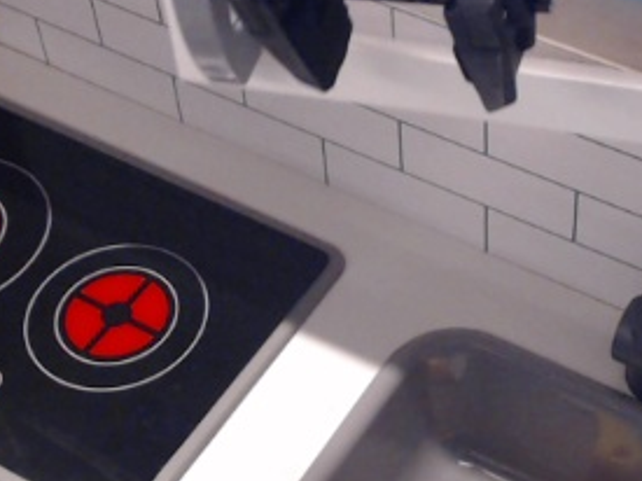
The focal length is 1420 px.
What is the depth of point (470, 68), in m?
0.382
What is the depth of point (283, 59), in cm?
41.0
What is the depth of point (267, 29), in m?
0.397
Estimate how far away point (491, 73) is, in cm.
38.1
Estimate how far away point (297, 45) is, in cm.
40.3
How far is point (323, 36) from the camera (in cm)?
41.7
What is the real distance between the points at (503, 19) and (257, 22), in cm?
7.4
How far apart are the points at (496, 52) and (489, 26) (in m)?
0.011
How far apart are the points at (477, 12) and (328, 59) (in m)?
0.077
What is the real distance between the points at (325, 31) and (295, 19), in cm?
1.9
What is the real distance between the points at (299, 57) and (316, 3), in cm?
1.7
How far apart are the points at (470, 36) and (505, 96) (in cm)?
2.9
